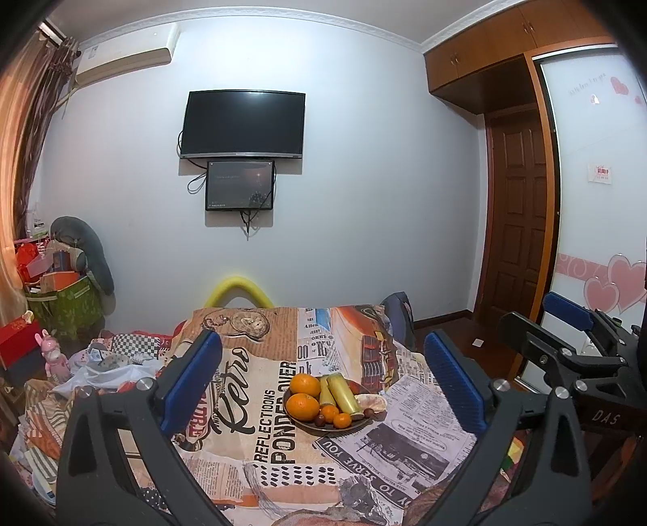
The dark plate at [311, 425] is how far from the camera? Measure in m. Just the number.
0.39

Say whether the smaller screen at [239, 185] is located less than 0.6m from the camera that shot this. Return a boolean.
false

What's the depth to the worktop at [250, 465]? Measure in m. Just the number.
0.29

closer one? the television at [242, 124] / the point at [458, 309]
television at [242, 124]

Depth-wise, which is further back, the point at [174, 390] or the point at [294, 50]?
point at [294, 50]

